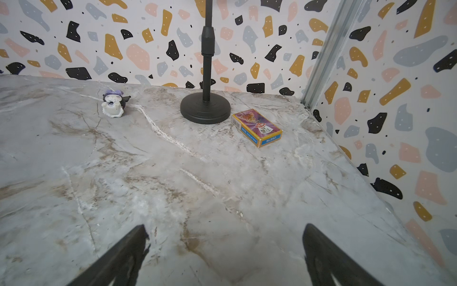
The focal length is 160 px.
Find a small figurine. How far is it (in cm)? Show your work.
Location: (113, 104)
Opposite edges: (107, 116), (119, 90)
Span in pixels = sqrt((119 - 107)^2 + (116 - 90)^2) = 29 px
Physical span ≈ 5.4 cm
Distance = focal length * physical span / span in pixels = 160 * 5.4 / 29 = 29.8 cm
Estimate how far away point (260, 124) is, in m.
0.316
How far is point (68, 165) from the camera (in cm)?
22.4
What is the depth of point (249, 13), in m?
0.381
